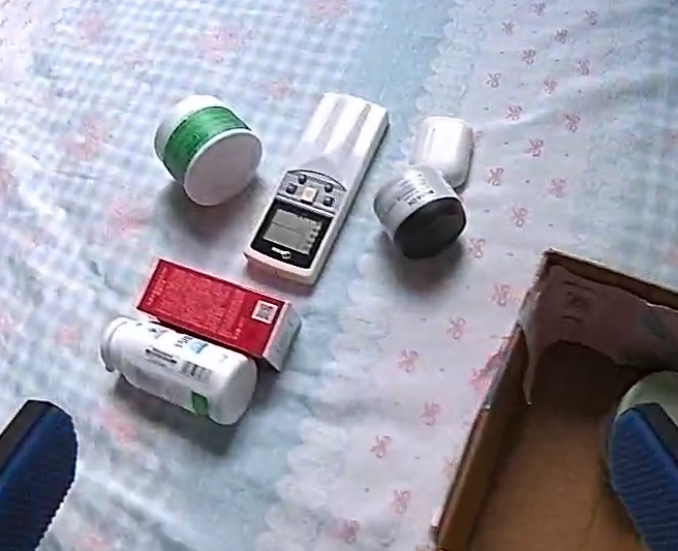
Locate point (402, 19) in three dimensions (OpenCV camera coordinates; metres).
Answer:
(0.058, -0.232, 0.543)

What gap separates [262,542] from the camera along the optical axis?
1.283 ft

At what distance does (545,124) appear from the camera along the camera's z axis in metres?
0.473

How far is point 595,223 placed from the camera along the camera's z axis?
17.14 inches

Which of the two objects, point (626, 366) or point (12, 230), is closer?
point (626, 366)

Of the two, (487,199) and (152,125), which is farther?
(152,125)

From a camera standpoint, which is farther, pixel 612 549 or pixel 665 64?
pixel 665 64

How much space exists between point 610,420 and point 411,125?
0.273 metres

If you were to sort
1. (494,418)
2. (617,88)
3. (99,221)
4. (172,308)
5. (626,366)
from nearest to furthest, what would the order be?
(494,418)
(626,366)
(172,308)
(617,88)
(99,221)

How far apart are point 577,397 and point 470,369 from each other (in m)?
0.074

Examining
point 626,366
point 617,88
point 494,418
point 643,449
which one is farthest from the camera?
point 617,88

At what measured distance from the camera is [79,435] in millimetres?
438

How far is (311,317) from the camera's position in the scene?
1.482 ft

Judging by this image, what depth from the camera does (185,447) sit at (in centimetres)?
42.5

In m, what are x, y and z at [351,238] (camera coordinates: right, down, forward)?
(0.010, -0.027, 0.471)

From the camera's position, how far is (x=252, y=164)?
0.492 m

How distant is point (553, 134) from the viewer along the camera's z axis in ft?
1.537

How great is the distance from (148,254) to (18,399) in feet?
0.527

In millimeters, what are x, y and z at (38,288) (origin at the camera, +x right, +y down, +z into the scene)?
(-253, 14, 495)

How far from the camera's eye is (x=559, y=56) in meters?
0.496

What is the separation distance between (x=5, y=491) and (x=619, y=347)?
37.0 cm

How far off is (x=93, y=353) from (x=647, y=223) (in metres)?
0.428

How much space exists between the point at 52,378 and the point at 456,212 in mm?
331
